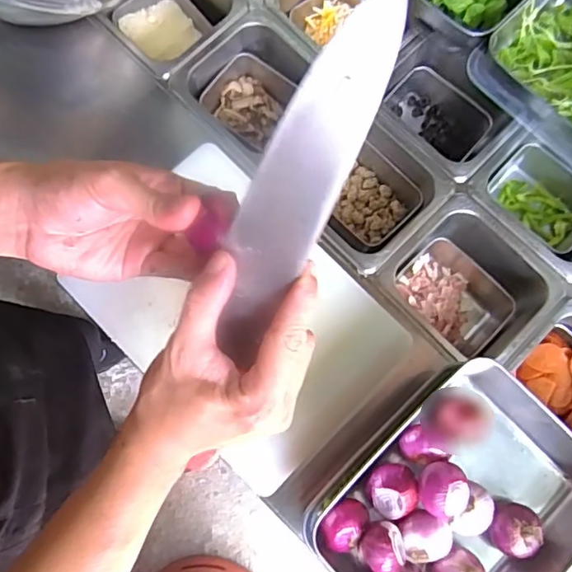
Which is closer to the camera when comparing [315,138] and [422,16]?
[315,138]

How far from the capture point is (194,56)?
681mm

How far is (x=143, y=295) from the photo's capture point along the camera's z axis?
1.987ft

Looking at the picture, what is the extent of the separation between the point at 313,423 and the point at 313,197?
0.374m

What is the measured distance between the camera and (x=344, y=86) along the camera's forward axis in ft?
0.797

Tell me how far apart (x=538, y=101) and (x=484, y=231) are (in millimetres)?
171

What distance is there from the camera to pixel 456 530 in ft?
1.682

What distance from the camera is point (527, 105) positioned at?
688 millimetres

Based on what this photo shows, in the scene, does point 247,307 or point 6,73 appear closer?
point 247,307

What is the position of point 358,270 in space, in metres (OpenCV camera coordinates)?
(0.084, -0.018, 0.639)

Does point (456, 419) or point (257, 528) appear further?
point (257, 528)

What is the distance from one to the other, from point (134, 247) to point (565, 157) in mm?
584

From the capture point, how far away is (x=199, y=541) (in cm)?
128.6

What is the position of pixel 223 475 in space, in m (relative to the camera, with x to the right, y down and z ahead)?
(-0.157, 0.476, 1.326)

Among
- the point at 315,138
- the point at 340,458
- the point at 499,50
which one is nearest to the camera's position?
the point at 315,138

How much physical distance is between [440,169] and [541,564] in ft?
1.443

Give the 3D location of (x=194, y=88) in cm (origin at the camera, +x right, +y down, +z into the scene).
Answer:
(-11.8, -25.4, 69.7)

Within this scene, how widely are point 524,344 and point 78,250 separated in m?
0.500

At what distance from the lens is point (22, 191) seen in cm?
33.1

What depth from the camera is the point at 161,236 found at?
36.8 cm

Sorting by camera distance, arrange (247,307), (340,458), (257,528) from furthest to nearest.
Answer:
1. (257,528)
2. (340,458)
3. (247,307)

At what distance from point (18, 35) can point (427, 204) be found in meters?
0.564

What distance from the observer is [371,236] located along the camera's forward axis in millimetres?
725
